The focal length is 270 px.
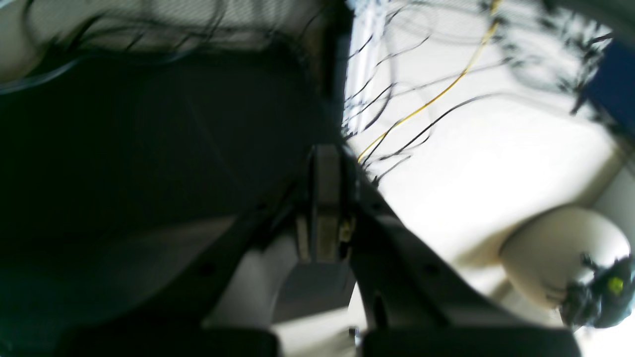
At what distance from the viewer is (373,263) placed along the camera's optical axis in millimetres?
85

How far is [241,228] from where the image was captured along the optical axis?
7.6cm

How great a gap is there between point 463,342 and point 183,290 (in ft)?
0.173

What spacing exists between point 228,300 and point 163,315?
1.3cm

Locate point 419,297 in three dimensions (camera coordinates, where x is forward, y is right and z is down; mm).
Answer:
(57, 21, 25)

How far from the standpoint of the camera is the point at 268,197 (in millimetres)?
91

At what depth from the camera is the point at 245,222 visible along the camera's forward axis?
0.079m

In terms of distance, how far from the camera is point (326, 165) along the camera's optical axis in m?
0.099

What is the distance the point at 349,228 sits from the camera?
95 mm

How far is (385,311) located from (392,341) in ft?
0.134

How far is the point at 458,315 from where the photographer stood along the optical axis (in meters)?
0.051

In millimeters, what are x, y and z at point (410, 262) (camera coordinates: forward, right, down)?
(65, 21, 19)

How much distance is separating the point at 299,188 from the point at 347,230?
0.023 metres

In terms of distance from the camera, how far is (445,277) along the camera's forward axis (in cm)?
6.1

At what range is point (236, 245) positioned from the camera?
2.74 inches

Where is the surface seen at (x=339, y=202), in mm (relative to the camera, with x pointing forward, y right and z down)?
(92, 6, 7)
